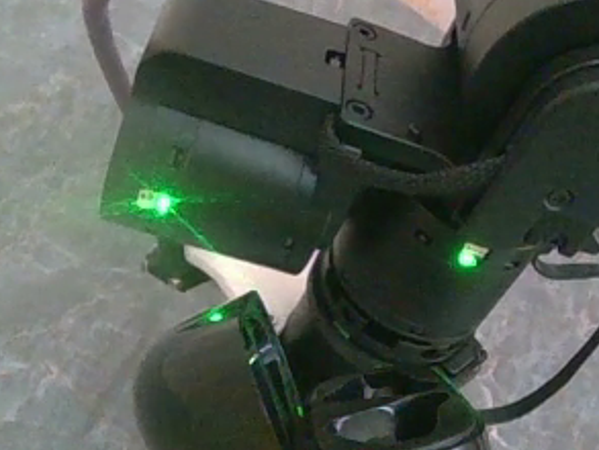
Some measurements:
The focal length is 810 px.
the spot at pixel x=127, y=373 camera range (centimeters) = 40
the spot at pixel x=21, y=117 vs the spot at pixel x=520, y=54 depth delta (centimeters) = 33
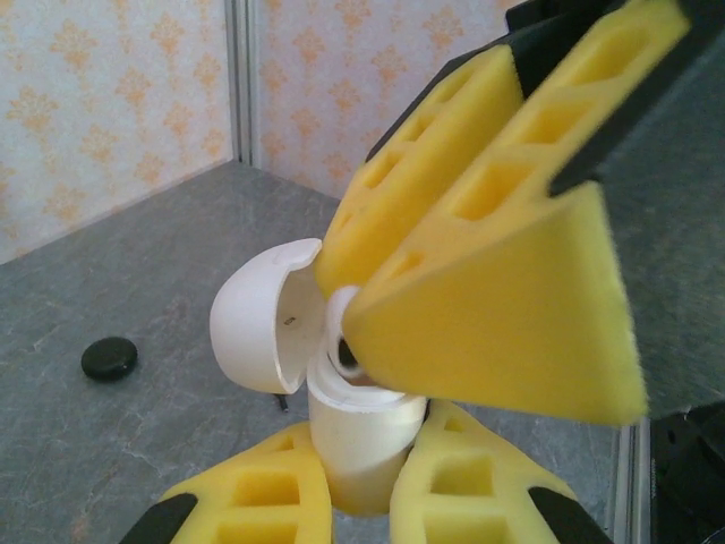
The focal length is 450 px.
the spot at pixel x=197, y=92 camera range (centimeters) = 73
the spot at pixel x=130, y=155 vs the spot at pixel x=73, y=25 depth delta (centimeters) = 14
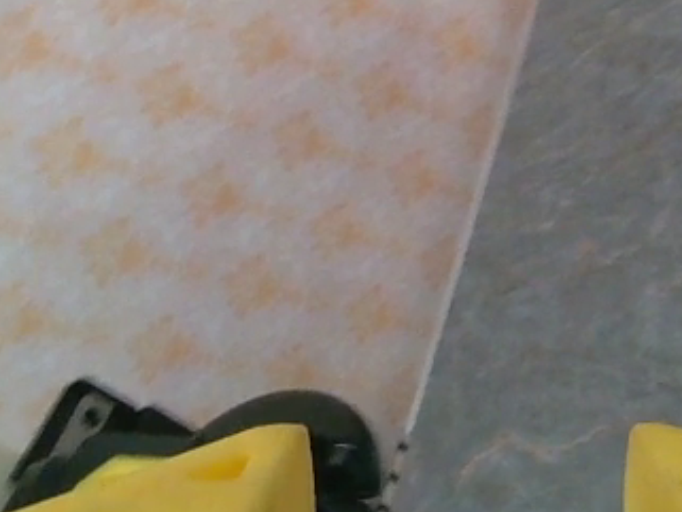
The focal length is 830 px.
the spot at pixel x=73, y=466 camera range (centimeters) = 24
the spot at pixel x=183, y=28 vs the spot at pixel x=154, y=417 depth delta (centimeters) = 45
